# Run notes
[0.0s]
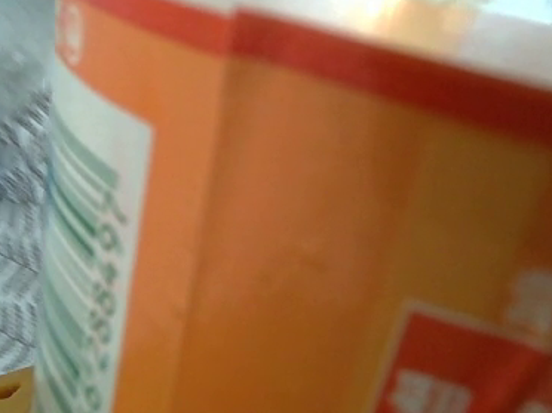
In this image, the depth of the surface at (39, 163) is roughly 17.3cm.
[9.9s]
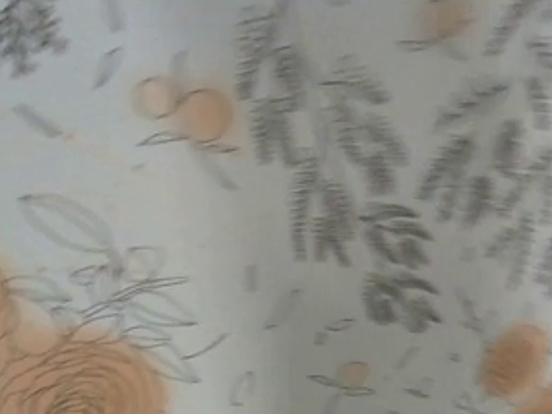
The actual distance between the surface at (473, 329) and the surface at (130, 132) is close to 12.5cm.
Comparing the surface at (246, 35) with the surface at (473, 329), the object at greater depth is the surface at (473, 329).
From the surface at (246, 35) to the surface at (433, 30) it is 4.7cm.
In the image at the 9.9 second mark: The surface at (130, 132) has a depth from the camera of 16.5cm.
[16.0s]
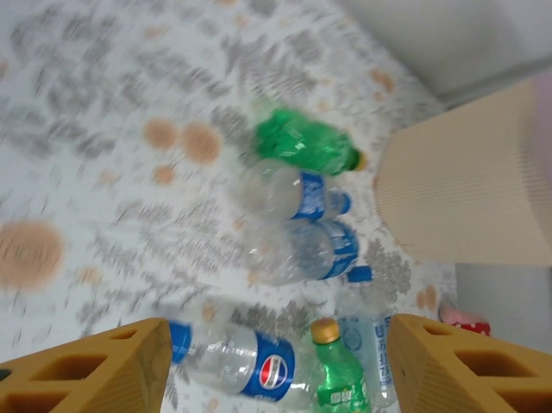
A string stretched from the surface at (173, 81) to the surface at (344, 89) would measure 29.1cm.
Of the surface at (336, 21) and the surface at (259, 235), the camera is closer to the surface at (259, 235).
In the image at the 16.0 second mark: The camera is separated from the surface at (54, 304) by 23.6cm.
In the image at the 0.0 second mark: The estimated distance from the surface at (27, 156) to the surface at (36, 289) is 4.1cm.
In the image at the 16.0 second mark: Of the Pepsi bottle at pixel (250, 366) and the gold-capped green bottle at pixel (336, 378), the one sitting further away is the gold-capped green bottle.
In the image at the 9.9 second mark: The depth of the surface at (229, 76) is 17.0cm.
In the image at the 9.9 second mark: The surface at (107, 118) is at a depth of 16.2cm.
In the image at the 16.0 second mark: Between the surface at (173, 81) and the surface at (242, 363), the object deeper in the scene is the surface at (173, 81).
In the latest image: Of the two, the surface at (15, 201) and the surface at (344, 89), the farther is the surface at (344, 89).
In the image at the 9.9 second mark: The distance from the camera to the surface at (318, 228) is 19.3cm.
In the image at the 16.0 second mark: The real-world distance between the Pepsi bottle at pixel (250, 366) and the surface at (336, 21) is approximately 51.2cm.
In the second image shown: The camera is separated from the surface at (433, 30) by 18.6cm.
